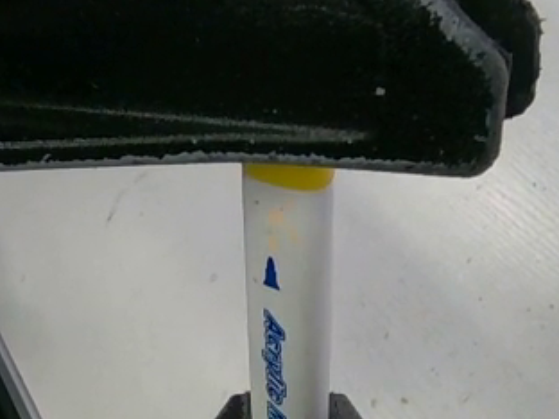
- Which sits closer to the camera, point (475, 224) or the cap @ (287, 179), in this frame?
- The cap @ (287, 179)
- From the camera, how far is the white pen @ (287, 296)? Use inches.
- 3.9 inches
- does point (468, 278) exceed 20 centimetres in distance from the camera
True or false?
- True
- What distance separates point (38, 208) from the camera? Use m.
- 0.499 metres
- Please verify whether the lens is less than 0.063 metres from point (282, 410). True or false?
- False
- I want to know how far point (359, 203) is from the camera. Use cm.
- 37.6 centimetres
